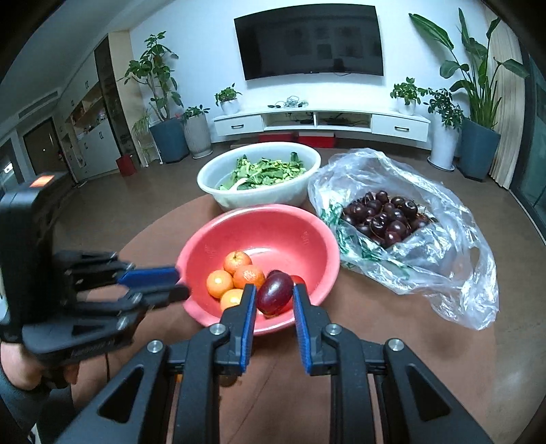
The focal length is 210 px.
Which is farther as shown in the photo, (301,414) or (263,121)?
(263,121)

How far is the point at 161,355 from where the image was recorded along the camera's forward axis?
0.061 meters

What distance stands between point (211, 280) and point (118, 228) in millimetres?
1685

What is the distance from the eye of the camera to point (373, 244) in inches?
8.78

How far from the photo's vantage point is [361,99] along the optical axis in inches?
60.61

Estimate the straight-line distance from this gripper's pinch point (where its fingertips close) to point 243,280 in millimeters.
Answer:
117

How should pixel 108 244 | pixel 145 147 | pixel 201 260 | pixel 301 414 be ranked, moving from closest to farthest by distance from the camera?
pixel 301 414, pixel 201 260, pixel 108 244, pixel 145 147

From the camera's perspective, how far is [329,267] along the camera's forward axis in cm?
21.0

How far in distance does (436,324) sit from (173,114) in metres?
2.795

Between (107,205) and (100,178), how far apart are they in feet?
6.186

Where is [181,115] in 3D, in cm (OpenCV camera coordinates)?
(-104.8, -138.1, 192.0)

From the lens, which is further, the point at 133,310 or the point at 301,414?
the point at 301,414

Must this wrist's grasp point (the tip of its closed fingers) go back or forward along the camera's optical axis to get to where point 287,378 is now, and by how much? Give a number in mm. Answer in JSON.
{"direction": "forward", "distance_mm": 49}

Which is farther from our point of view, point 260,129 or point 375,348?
point 260,129

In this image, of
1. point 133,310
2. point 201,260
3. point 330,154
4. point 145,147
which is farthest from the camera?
point 145,147

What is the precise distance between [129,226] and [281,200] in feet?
5.149

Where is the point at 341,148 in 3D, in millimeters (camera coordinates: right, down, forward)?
(637, -841, 1793)

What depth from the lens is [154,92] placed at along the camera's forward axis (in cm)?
172.4

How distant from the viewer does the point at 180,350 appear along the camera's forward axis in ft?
0.228

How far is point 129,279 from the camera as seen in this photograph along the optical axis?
14.6 cm

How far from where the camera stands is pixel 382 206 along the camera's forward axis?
0.334m

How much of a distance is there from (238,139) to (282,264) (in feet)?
7.098

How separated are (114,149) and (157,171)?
4.372 ft

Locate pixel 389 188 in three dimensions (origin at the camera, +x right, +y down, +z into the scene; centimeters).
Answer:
(18.4, -7.8, 29.0)

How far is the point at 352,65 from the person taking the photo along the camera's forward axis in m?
1.304

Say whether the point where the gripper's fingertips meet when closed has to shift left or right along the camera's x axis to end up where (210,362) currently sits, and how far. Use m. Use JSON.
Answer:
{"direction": "left", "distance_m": 0.023}

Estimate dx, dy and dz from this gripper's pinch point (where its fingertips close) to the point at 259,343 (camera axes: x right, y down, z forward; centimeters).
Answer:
(-1.7, 8.2, 8.2)
